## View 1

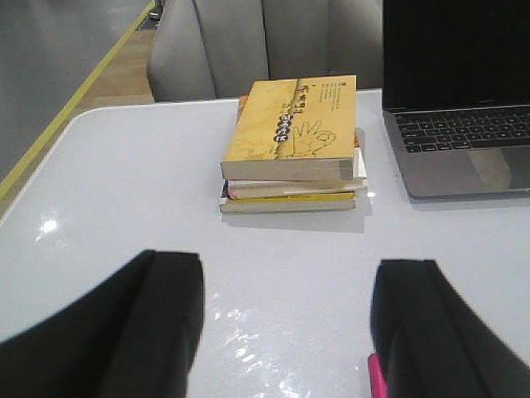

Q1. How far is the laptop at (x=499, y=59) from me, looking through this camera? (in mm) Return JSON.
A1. {"value_mm": 690}

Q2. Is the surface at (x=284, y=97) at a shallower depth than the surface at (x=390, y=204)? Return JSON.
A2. {"value": false}

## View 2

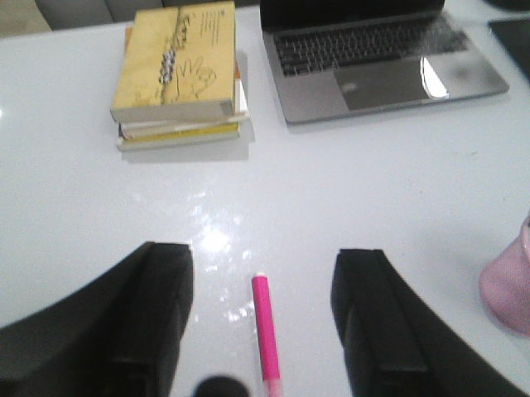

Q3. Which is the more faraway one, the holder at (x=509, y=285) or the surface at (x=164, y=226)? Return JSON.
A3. {"value": "surface at (x=164, y=226)"}

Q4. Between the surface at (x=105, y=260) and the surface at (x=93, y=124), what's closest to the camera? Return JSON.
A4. {"value": "surface at (x=105, y=260)"}

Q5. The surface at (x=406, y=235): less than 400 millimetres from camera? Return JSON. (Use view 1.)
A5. {"value": false}

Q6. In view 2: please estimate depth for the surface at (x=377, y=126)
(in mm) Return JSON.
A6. {"value_mm": 521}

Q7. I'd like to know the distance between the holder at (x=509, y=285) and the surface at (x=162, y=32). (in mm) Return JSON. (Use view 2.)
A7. {"value_mm": 498}

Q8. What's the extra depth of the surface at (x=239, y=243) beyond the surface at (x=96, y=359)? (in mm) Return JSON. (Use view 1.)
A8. {"value_mm": 472}

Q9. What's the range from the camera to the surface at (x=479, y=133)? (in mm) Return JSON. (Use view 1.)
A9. {"value_mm": 657}

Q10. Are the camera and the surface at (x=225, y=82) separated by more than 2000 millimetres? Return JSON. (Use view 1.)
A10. {"value": false}

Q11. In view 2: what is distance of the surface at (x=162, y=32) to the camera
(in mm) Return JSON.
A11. {"value_mm": 554}

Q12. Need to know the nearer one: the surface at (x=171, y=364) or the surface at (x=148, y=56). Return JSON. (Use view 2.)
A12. {"value": "surface at (x=171, y=364)"}

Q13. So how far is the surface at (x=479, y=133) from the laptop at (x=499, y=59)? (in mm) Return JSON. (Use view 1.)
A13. {"value_mm": 122}

